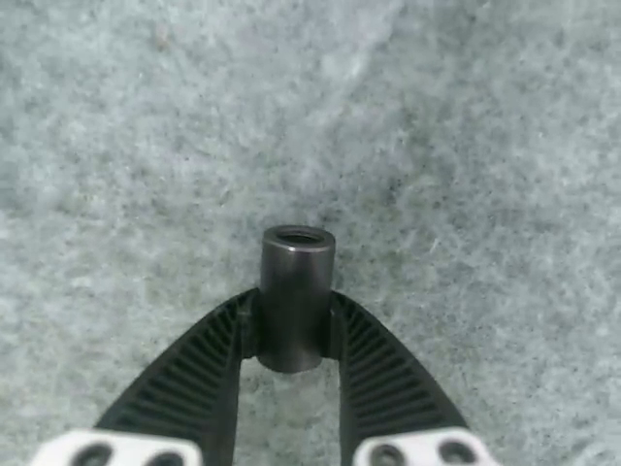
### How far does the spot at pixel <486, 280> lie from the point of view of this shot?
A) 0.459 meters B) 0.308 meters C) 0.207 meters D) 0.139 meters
D) 0.139 meters

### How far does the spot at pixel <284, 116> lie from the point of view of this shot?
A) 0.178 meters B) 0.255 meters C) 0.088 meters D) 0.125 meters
D) 0.125 meters

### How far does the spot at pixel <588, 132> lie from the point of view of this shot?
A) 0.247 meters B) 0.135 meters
B) 0.135 meters

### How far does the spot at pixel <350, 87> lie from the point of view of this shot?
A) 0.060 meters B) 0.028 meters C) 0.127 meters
C) 0.127 meters

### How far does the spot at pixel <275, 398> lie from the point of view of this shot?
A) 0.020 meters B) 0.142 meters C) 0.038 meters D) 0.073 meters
B) 0.142 meters

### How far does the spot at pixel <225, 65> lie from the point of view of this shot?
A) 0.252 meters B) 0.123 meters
B) 0.123 meters

